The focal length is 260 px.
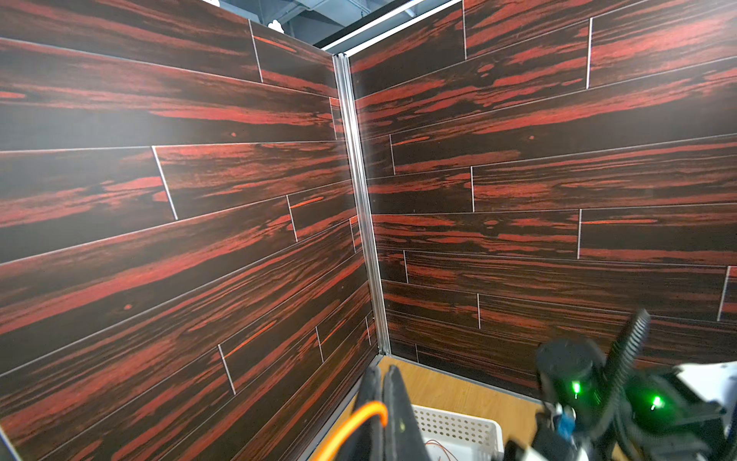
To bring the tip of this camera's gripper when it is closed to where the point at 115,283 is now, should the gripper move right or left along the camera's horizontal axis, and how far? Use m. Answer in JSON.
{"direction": "left", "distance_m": 0.376}

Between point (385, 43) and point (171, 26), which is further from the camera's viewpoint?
point (385, 43)

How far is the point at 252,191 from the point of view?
0.54 m

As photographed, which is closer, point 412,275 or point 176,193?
point 176,193

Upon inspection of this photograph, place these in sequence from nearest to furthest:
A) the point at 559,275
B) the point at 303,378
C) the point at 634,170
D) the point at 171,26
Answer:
1. the point at 171,26
2. the point at 634,170
3. the point at 559,275
4. the point at 303,378

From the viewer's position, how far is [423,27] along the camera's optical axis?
2.041 ft

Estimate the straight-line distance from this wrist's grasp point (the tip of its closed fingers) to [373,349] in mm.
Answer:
929

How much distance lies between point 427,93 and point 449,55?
87 mm

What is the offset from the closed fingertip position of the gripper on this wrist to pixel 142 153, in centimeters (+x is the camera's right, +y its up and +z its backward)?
(-35.6, 16.5, -29.2)

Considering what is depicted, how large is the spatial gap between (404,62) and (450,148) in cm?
24.2

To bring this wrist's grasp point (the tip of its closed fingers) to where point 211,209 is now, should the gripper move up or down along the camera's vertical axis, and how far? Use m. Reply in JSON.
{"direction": "up", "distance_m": 0.093}

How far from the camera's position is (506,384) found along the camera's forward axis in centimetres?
77.8

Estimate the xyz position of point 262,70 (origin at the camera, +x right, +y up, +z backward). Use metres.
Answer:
(-0.252, 0.327, -0.549)

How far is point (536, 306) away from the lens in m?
0.67

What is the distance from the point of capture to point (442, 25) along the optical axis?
60.0 cm

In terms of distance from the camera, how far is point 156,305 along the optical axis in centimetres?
40.6

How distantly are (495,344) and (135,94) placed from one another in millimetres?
934

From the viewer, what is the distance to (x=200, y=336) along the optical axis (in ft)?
1.50

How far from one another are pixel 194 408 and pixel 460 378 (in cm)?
73.3

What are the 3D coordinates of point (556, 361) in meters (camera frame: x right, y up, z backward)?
(0.204, -0.137, -0.300)

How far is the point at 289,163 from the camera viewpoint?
61.3 cm

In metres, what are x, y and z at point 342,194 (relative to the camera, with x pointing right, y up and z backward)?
(-0.114, 0.114, -0.793)

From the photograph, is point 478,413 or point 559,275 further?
point 478,413

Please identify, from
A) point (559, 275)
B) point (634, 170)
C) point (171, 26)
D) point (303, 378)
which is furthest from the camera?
point (303, 378)

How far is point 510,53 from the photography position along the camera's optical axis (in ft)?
1.80

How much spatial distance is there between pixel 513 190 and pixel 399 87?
1.267 feet

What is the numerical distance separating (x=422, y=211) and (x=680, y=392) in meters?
0.57
